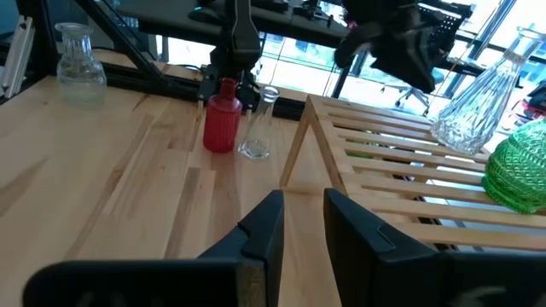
Q1. Side offset from my fingertips to the green vase at (514, 179)? Write numbers in words.
A1. right two hundred eleven millimetres

Q2. How far is the red vase at (224, 106) from the end of the gripper fingers? Write numbers in words.
A2. three hundred seventy-nine millimetres

Q3. how far do I still have to push forward to be even with the green vase at (514, 179)
Write numbers in words.
A3. one hundred thirty-six millimetres

